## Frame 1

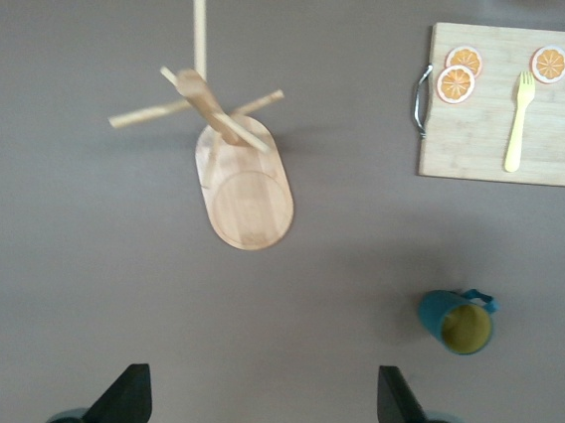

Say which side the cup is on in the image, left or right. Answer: right
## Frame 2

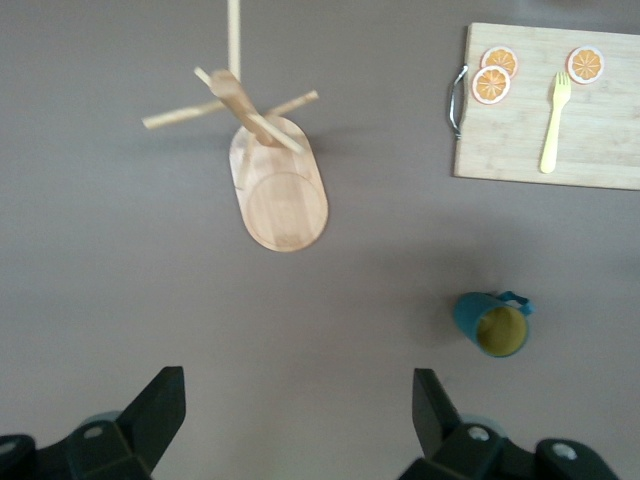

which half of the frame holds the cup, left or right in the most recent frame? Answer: right
